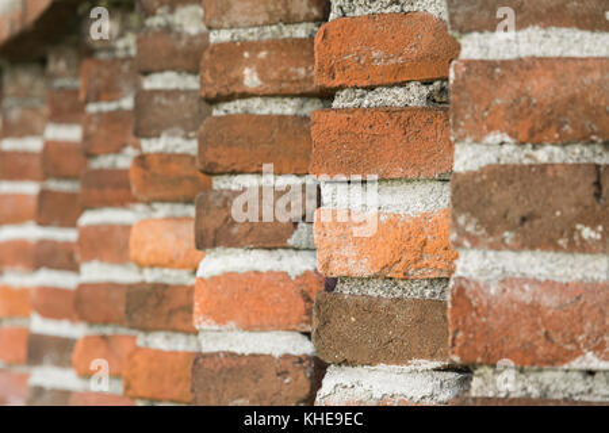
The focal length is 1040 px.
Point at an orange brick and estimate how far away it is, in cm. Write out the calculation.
Location: (386, 246)
Edge pixels: (316, 244), (451, 246)
Size in the image = sqrt((451 - 316)^2 + (246 - 244)^2) = 135 px
Physical size ≈ 9.7 cm
Depth = focal length * physical size / size in the image = 1040 * 9.7 / 135 = 74.7 cm
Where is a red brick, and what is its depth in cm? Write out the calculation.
Location: (383, 50)
Edge pixels: (316, 56), (458, 43)
Size in the image = sqrt((458 - 316)^2 + (56 - 43)^2) = 143 px
Physical size ≈ 10.4 cm
Depth = focal length * physical size / size in the image = 1040 * 10.4 / 143 = 75.6 cm
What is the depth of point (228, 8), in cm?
87.1
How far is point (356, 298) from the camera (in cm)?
75.9
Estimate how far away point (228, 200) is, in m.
0.870
